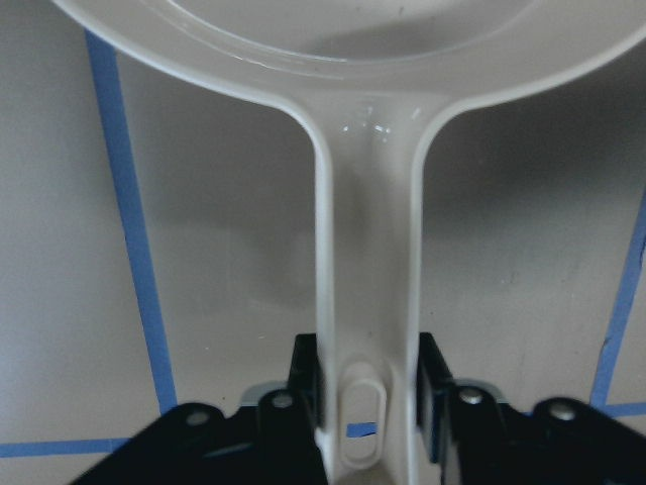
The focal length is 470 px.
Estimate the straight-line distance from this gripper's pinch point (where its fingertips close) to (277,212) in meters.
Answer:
0.081

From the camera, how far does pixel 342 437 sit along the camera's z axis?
0.149 m

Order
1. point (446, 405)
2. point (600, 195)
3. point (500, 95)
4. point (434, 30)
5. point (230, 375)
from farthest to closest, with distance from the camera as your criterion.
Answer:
1. point (230, 375)
2. point (600, 195)
3. point (434, 30)
4. point (500, 95)
5. point (446, 405)

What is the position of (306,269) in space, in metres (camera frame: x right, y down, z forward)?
(-0.012, 0.013, 0.222)

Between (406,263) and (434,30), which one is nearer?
(406,263)

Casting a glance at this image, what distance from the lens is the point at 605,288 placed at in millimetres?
238

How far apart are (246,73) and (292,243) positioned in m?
0.083

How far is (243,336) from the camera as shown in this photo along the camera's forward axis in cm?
23.4

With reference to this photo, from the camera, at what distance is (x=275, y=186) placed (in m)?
0.206

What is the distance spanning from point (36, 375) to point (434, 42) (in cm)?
24.1

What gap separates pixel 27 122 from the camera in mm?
189

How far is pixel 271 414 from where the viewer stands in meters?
0.104

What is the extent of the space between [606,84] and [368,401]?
164mm

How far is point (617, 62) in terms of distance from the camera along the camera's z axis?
0.195m

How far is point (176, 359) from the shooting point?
23.7 centimetres

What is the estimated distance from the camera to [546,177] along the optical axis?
0.698 feet

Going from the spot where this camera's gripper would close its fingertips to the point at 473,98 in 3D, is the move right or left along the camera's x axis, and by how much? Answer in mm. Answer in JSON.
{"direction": "right", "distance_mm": 30}

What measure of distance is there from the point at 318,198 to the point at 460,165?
3.56 inches

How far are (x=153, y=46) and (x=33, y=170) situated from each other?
0.095 metres

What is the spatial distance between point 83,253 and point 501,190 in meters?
0.190

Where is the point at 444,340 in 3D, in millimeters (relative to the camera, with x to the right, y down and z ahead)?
(58, 51, 243)

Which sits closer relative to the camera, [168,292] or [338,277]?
[338,277]

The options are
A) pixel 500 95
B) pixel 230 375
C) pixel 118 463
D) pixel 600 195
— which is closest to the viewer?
pixel 118 463

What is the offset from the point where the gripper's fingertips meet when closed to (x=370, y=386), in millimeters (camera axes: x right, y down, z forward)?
(1, 8, -8)

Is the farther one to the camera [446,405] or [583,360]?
[583,360]

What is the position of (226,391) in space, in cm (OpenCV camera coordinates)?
(-5.5, 7.8, 24.6)

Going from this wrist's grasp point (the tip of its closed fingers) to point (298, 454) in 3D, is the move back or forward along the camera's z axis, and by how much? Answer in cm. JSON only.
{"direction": "back", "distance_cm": 7.6}
